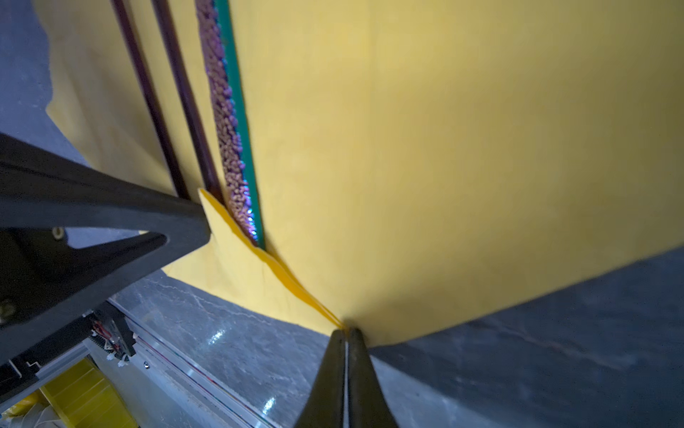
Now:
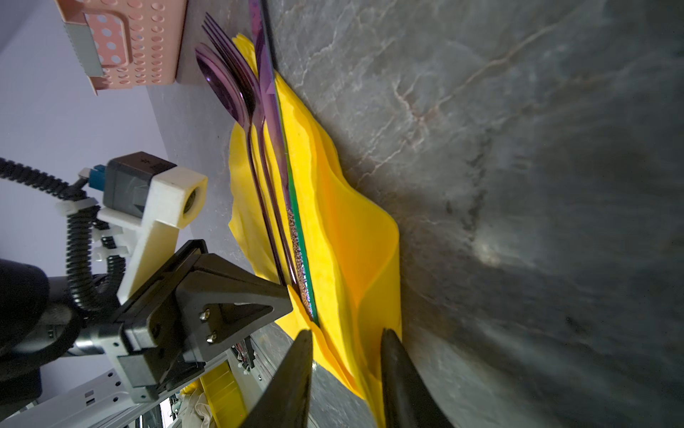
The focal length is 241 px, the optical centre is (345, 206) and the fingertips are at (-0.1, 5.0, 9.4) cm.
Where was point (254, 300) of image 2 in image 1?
[123, 221]
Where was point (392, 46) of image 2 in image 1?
out of view
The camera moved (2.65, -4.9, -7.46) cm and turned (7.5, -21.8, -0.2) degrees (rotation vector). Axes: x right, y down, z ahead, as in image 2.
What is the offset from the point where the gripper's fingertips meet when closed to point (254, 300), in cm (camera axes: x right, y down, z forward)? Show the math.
In image 1: (123, 221)
Lens distortion: small, but non-square pixels can throw off triangulation
Depth by eye ≈ 18.3 cm
Right of the camera ≈ -6.9 cm
Down from the camera ≈ 6.7 cm
Offset = (right, down, depth) - fingertips = (-6.9, 6.7, 18.3) - (-0.1, 5.0, 9.4) = (-6.8, 1.7, 8.9) cm
If I closed now, would that point be between the fingertips? no
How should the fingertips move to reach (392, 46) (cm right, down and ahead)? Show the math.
In image 1: out of view, so can't triangulate
Depth by eye ≈ 8.0 cm
Right of the camera ≈ 1.6 cm
Down from the camera ≈ -5.0 cm
Offset = (right, down, depth) - fingertips = (1.6, -5.0, 8.0) - (-0.1, 5.0, 9.4) = (1.7, -10.0, -1.4) cm
If I closed now, would that point be between the fingertips? no
